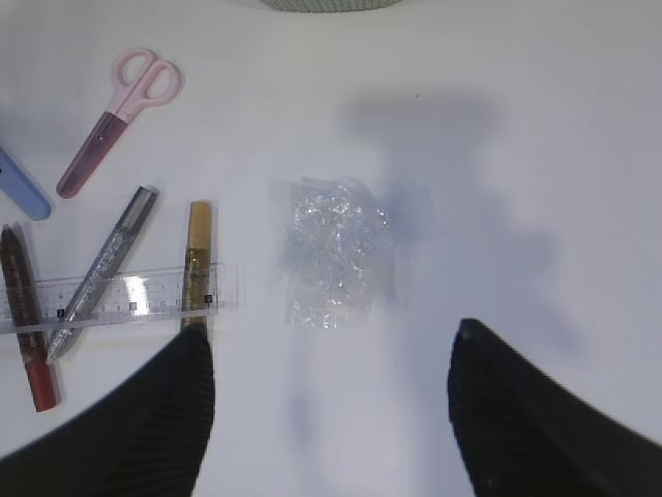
To be level with the silver tube seen at column 104, row 268, the gripper must still advance 20.4 cm.
For alignment with the blue scissors seen at column 17, row 185, the direction of travel is left.
Moving straight along its axis, the tool tip reaches the level of the blue scissors seen at column 17, row 185 after 25.4 cm.
